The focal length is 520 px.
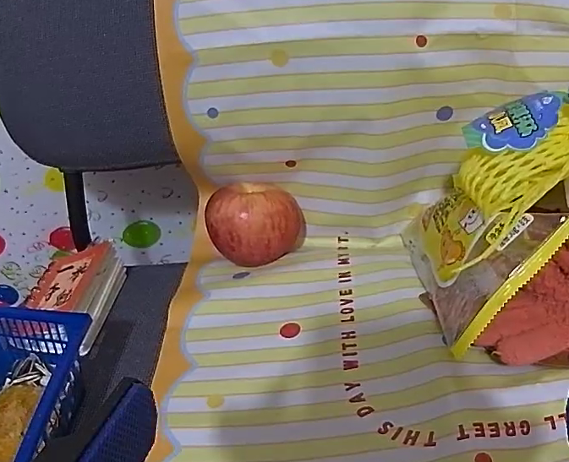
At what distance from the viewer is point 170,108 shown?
42.3 centimetres

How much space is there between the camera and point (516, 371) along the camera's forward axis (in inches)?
11.36

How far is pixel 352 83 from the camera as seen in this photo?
397mm

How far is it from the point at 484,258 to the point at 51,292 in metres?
0.342

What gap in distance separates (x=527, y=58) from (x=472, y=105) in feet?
0.207

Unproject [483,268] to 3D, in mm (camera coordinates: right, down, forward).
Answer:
(115, 22, 288)

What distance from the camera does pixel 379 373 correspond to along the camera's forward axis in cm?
31.8

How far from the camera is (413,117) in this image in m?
0.413

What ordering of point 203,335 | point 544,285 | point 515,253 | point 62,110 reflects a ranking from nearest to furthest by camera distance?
point 515,253 → point 544,285 → point 203,335 → point 62,110

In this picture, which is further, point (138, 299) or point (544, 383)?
point (138, 299)

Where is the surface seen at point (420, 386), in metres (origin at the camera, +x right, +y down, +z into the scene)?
(0.081, 0.095, 0.298)

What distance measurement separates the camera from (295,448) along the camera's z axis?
0.939ft

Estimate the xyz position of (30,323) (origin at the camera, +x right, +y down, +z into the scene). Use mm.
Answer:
(-181, 63, 333)

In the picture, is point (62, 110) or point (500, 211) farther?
point (62, 110)

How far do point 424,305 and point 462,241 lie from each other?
0.208 feet

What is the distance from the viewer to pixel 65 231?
64.8 centimetres

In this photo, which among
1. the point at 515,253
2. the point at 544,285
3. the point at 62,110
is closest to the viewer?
the point at 515,253

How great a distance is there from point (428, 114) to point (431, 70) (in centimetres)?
3.9

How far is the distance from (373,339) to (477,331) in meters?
0.086

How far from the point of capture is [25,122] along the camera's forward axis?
1.425 feet

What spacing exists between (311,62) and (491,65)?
0.148 metres

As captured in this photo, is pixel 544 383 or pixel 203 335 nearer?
pixel 544 383

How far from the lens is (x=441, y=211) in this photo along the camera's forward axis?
367 mm
